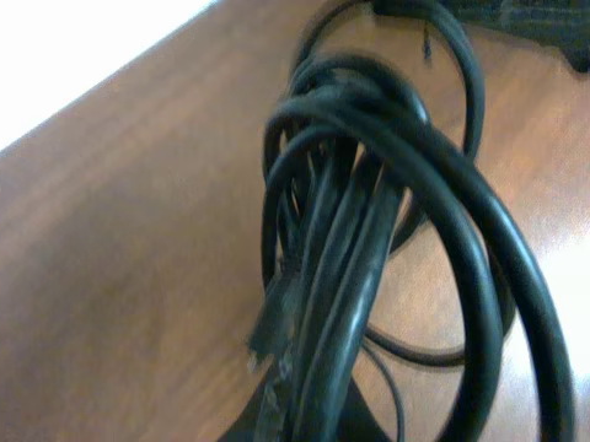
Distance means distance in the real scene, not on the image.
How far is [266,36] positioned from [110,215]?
331mm

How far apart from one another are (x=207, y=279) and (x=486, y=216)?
13.51 inches

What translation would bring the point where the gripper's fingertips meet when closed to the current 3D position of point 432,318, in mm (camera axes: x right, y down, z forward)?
(120, 54, 258)

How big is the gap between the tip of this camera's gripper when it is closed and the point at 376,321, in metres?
0.276

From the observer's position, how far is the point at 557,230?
386 mm

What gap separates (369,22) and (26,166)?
487mm

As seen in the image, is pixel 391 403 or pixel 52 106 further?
pixel 52 106

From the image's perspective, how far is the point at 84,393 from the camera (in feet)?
1.142

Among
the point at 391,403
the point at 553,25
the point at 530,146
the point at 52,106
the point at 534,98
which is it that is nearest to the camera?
the point at 553,25

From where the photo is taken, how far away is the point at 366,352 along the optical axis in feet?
1.125

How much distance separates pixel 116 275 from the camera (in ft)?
1.317

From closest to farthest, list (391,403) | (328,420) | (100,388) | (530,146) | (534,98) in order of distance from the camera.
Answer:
(328,420) < (391,403) < (100,388) < (530,146) < (534,98)

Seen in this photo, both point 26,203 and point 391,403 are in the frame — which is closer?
point 391,403

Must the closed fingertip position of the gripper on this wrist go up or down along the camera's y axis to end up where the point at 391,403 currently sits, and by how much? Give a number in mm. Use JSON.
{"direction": "down", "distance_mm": 116}

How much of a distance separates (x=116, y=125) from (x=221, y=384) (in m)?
0.344

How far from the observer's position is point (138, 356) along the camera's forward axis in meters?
0.359

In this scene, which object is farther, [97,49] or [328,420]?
[97,49]

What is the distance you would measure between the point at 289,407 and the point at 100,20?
0.579 meters

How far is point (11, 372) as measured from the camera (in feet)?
1.189

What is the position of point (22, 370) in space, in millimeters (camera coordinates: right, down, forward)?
(-240, 132, 363)

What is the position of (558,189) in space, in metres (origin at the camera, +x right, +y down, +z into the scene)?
(0.282, -0.033, 0.409)

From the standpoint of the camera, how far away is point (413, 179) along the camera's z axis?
77mm

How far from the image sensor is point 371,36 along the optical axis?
21.89 inches

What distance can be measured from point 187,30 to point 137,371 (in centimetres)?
47.6

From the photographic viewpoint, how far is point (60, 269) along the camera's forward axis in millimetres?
411

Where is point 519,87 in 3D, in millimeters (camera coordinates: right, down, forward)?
(283, -168, 485)

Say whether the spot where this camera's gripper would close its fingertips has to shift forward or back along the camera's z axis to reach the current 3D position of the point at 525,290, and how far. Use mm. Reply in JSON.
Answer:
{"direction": "back", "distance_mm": 19}
